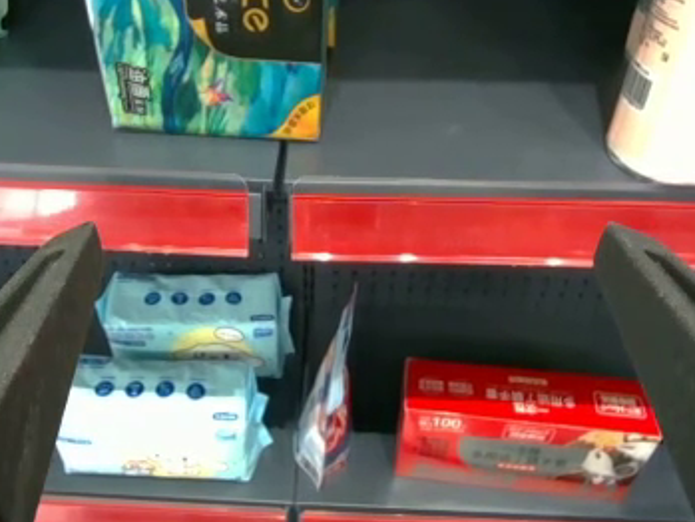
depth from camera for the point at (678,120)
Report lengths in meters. 0.383 m
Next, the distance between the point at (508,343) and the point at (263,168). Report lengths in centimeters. 49.5 cm
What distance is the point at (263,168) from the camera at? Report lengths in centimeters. 40.5 cm
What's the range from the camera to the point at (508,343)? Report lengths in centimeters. 80.7 cm
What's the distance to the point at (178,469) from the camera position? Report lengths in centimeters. 64.8 cm
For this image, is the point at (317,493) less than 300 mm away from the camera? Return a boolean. false
